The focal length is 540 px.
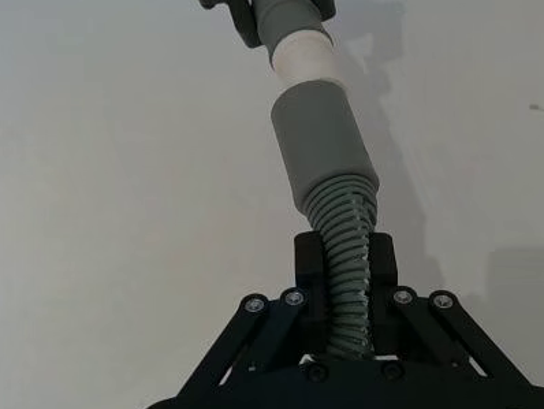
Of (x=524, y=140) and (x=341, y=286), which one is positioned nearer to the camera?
(x=341, y=286)

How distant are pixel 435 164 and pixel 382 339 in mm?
185

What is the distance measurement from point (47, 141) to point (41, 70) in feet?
0.299

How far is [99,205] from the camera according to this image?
0.355 metres

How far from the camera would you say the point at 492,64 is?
345 millimetres

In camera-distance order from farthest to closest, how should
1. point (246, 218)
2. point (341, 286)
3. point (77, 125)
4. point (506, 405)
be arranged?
1. point (77, 125)
2. point (246, 218)
3. point (341, 286)
4. point (506, 405)

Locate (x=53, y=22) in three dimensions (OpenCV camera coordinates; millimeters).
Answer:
(-198, -166, 502)

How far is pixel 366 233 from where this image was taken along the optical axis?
16.5 centimetres

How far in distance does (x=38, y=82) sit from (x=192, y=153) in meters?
0.179

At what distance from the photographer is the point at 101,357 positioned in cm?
29.1

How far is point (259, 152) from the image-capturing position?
0.348 m

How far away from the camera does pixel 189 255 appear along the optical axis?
1.032 feet

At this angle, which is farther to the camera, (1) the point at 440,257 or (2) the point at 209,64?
(2) the point at 209,64

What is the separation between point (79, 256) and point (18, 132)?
5.82 inches

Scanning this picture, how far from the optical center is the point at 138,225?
1.104ft

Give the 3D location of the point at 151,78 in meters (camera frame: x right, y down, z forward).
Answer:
(-0.092, -0.097, 0.420)

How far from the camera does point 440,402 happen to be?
0.365 feet

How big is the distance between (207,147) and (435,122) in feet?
0.491

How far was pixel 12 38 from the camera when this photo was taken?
1.650ft

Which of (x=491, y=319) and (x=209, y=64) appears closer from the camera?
(x=491, y=319)

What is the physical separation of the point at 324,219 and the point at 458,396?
0.237 ft

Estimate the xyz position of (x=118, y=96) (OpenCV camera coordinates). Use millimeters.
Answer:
(-116, -83, 418)

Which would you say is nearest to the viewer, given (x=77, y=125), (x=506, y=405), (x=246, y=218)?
(x=506, y=405)
